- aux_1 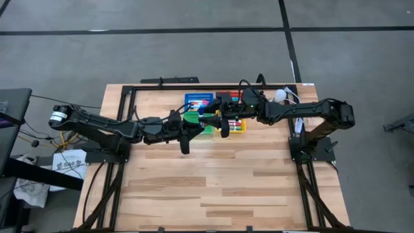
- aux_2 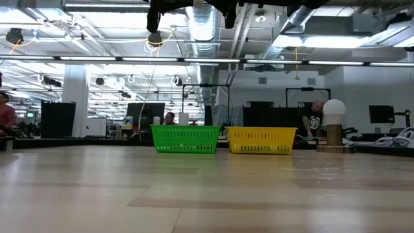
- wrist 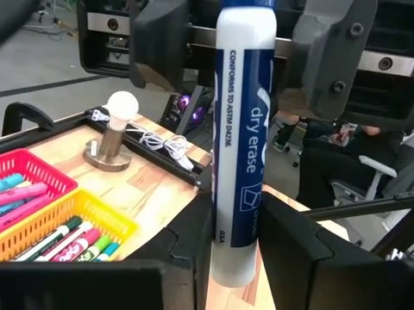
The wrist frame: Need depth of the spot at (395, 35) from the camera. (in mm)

About 124 millimeters

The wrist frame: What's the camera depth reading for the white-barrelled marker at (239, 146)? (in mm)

About 86 millimeters

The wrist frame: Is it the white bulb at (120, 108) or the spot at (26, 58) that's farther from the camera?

The spot at (26, 58)

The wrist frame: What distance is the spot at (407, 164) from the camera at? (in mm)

About 1801 millimeters

